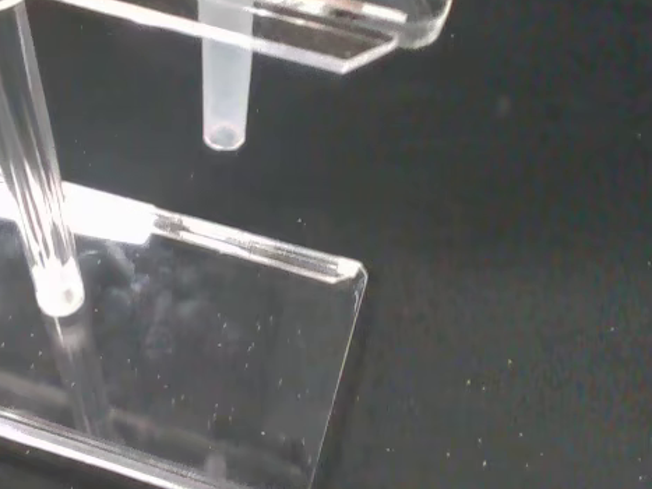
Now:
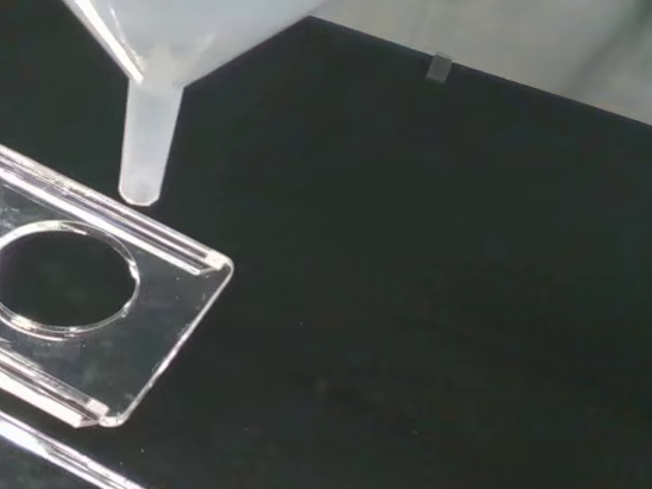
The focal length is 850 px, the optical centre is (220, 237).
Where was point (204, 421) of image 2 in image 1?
[370, 161]
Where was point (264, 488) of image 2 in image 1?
[472, 223]
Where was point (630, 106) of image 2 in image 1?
out of view
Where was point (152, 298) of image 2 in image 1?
out of view
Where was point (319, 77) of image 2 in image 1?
out of view
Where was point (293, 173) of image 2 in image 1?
out of view
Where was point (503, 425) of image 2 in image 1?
out of view
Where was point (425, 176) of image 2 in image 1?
out of view
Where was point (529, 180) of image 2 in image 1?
out of view
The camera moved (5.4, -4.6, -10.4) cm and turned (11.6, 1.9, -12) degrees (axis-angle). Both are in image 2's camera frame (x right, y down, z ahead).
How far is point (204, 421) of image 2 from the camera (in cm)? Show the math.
Same point in image 1: (370, 161)
Lens distortion: small
With the camera's turn undone = (370, 161) rotated by (-11.6, -1.9, 12) degrees = (336, 362)
Parallax in x = 336 - 204 = 132 px
Pixels from centre = 336 - 220 = 116 px
Depth = (focal length · move right - pixels from centre · move ahead) / parallax = (850 · 5.4 - 116 · (-10.4)) / 132 = (4590 - (-1206.4)) / 132 = 5796.4 / 132 = 43.9 cm
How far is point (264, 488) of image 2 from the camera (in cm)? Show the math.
Same point in image 1: (472, 223)
Lens distortion: small
With the camera's turn undone = (472, 223) rotated by (-11.6, -1.9, 12) degrees = (426, 446)
Parallax in x = 426 - 264 = 162 px
Pixels from centre = 426 - 220 = 206 px
Depth = (focal length · move right - pixels from centre · move ahead) / parallax = (850 · 5.4 - 206 · (-10.4)) / 162 = (4590 - (-2142.4)) / 162 = 6732.4 / 162 = 41.6 cm
